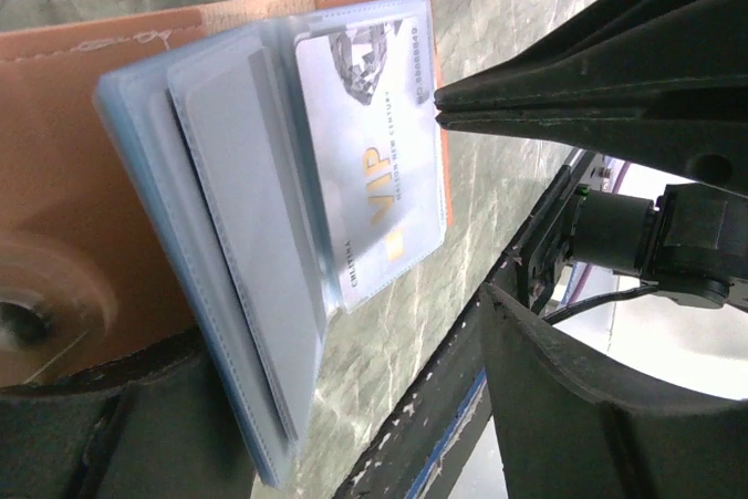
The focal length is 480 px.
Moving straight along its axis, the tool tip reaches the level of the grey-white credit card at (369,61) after 5.1 centimetres.
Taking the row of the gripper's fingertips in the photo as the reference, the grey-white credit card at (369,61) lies above it.
